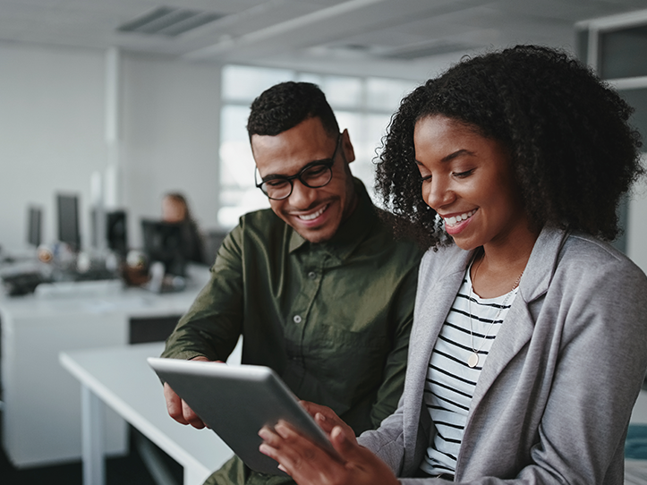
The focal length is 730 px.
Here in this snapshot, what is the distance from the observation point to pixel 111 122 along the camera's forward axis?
26.7ft

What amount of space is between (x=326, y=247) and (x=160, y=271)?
3.07 metres

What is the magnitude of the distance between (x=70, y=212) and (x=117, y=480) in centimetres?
278

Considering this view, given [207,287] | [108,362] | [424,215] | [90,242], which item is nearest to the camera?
[424,215]

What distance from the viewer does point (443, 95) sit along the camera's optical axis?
1.15 meters

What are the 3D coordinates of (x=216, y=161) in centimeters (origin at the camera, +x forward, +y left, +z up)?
(888, 131, 99)

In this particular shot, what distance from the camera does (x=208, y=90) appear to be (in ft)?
28.7

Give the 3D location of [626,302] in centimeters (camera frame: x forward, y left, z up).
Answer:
(104, -43, -8)

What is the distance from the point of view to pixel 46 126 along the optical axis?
7.88 m

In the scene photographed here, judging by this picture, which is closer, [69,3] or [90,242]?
[69,3]

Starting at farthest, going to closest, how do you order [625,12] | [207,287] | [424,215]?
[625,12]
[207,287]
[424,215]

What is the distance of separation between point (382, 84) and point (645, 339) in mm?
9508

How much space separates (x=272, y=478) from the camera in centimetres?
156

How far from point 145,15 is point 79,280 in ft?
9.10

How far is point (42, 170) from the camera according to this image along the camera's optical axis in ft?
25.9

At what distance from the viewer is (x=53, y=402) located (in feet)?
12.5

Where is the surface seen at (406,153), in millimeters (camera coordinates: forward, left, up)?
(1389, -159, 170)

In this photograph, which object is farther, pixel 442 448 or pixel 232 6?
pixel 232 6

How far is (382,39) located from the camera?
7.39 m

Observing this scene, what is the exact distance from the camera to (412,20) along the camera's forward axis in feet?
20.3

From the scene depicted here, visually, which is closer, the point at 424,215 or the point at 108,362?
the point at 424,215

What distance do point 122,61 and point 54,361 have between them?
5126 mm

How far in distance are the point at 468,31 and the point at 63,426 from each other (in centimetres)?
492
